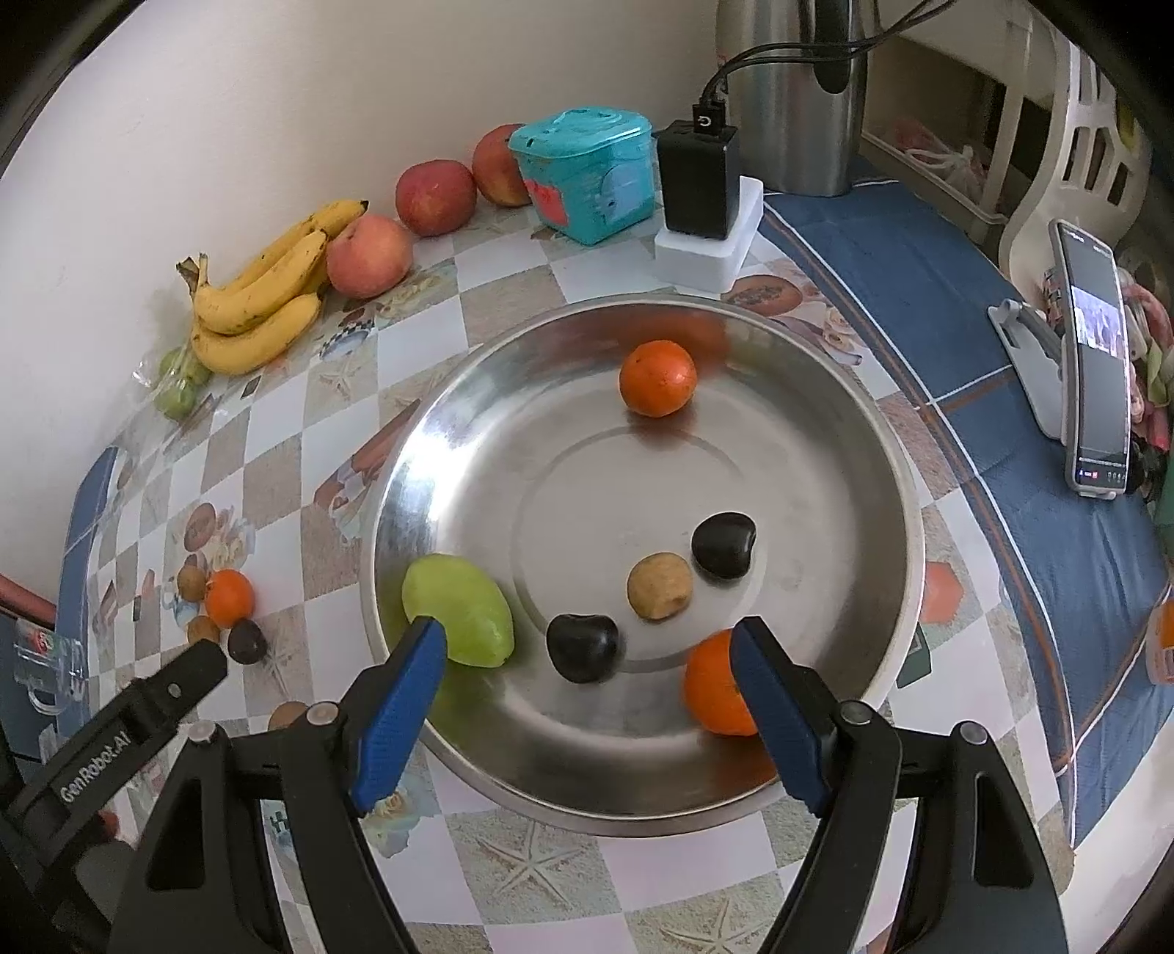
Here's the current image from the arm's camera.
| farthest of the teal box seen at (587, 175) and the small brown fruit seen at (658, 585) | teal box |
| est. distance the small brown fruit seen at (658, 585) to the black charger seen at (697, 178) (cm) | 20.4 |
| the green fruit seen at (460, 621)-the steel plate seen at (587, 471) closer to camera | green fruit |
